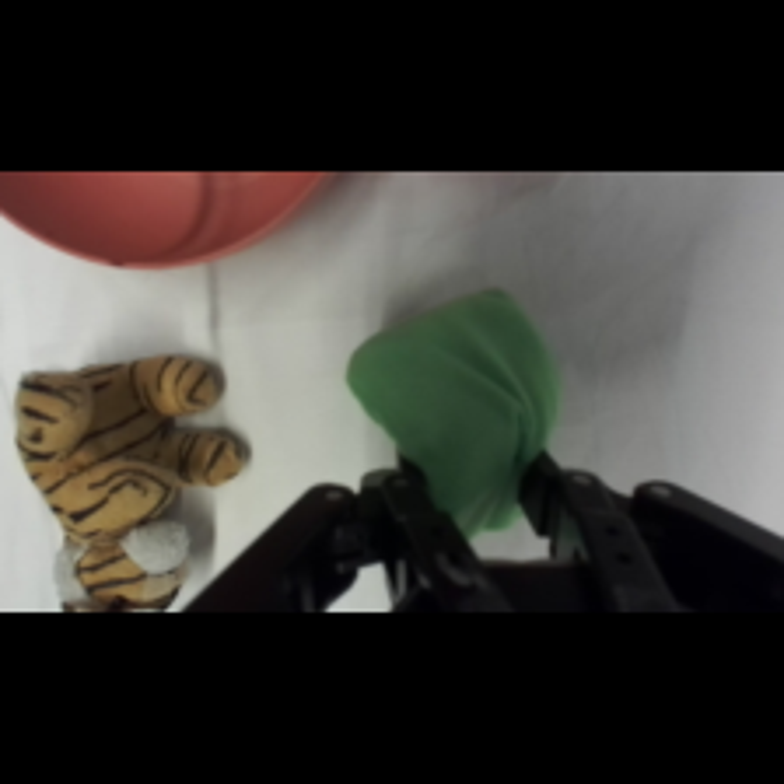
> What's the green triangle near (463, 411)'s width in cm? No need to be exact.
6 cm.
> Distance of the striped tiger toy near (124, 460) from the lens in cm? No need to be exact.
18 cm.
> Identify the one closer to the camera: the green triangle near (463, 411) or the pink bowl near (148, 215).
The green triangle.
